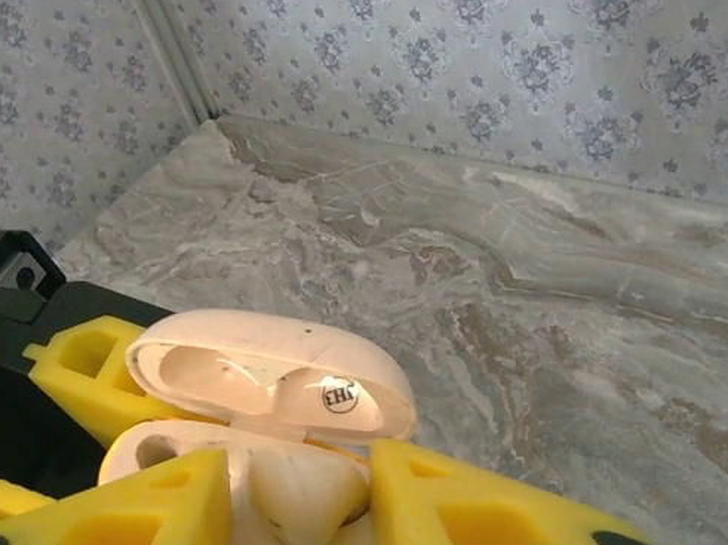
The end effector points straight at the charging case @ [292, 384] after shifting 0.1 centimeters left and 0.6 centimeters up.
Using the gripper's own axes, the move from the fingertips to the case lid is 0.9 centimeters left, 1.0 centimeters up and 1.4 centimeters forward.
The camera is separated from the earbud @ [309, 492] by 9.0 centimeters.
